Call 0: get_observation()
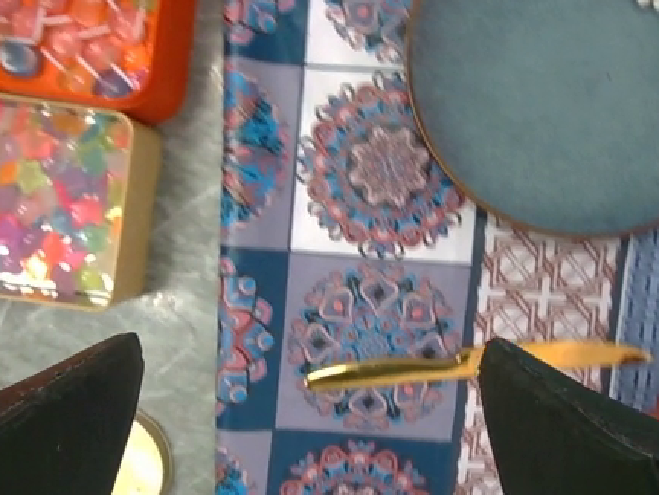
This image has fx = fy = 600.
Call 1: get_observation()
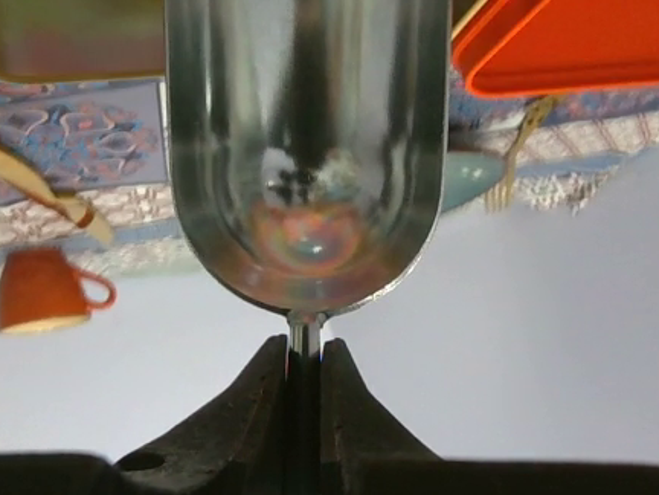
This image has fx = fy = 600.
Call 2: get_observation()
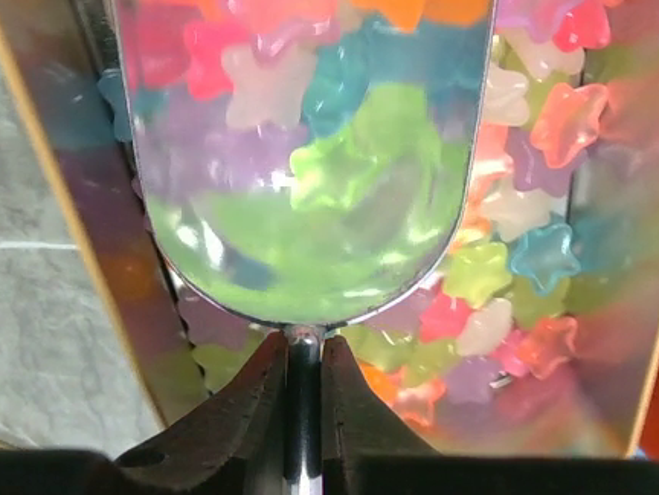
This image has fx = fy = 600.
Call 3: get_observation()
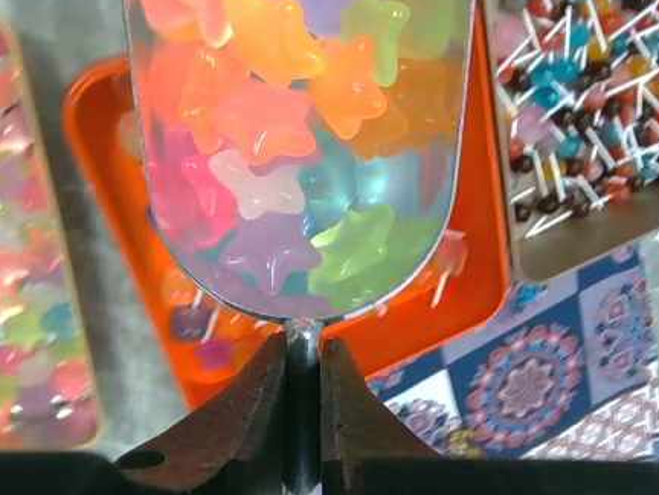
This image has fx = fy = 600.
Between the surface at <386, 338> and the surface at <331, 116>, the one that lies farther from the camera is the surface at <386, 338>.
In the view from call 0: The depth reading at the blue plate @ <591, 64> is 36 centimeters.
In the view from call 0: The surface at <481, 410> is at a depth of 38 centimeters.
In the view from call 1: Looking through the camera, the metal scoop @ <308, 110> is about 13 centimeters away.
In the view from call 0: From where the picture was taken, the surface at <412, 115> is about 38 centimeters away.
